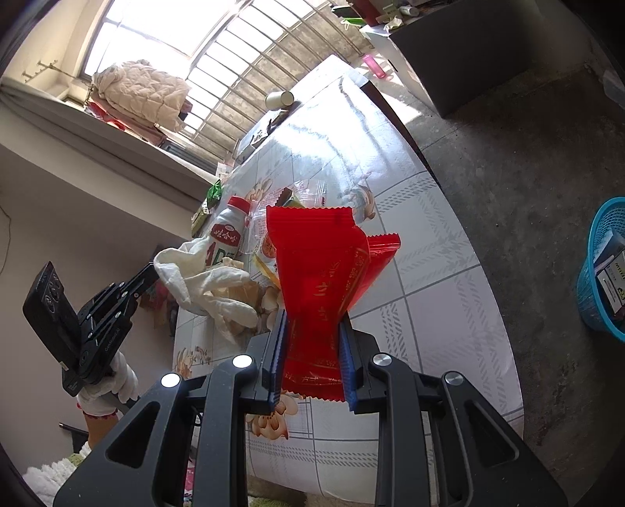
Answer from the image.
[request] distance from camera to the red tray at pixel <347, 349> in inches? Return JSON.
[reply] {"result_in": null}
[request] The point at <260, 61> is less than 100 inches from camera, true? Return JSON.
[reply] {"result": true}
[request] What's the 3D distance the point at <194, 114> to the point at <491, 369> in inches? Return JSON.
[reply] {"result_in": 103.9}
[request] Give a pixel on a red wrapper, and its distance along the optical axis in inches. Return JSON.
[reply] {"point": [316, 265], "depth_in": 4.5}
